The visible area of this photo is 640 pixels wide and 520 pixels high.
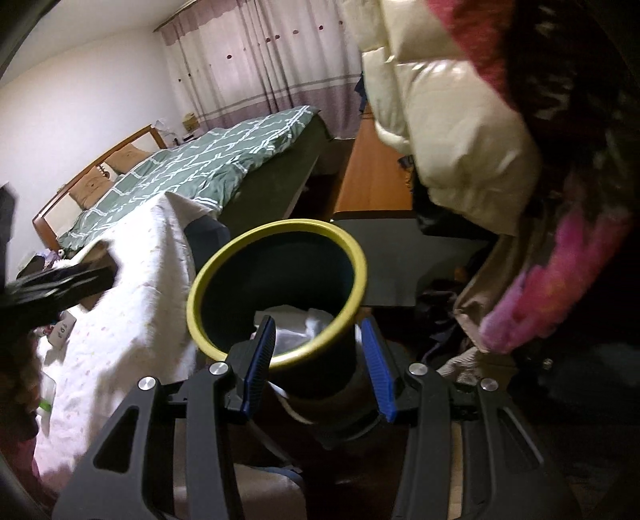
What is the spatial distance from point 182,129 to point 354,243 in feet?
12.267

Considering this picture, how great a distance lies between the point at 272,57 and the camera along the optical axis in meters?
2.064

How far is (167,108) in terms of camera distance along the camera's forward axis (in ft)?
8.035

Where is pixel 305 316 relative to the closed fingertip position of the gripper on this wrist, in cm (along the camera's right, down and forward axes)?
(-2.4, 6.0, 30.3)

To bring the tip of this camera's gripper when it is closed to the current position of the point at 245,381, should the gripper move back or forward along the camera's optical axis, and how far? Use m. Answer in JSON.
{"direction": "back", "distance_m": 0.056}

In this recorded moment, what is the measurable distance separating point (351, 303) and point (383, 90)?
0.229m

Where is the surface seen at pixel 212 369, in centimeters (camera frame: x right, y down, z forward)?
(-3.6, 3.7, 7.4)

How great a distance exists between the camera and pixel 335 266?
1.180 ft

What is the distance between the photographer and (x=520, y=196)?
12.2 cm

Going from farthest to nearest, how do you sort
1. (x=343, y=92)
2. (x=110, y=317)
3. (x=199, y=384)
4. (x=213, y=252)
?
(x=343, y=92), (x=213, y=252), (x=110, y=317), (x=199, y=384)

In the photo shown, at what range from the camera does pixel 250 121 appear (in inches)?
78.20

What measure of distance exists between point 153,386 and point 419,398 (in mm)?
87

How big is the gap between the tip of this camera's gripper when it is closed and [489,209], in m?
0.146

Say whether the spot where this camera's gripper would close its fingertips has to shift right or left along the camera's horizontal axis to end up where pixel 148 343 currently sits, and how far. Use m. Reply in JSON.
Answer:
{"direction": "left", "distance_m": 0.184}

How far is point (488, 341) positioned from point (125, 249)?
547 millimetres

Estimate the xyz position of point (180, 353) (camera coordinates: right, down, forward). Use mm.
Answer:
(-173, 115, 259)

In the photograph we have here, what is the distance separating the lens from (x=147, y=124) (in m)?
2.224

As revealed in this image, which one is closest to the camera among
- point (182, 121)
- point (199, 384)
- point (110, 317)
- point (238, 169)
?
point (199, 384)

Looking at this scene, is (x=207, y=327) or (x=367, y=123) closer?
(x=207, y=327)

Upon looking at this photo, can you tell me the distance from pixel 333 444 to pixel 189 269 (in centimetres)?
68.8

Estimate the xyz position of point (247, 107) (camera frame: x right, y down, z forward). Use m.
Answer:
(-0.884, -1.938, 2.568)

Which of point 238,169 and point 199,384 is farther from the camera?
point 238,169

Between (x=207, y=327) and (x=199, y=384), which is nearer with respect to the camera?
(x=199, y=384)

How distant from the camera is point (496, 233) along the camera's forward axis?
158mm

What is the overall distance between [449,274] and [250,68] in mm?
3059

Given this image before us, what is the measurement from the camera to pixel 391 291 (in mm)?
729

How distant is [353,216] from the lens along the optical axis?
0.582 meters
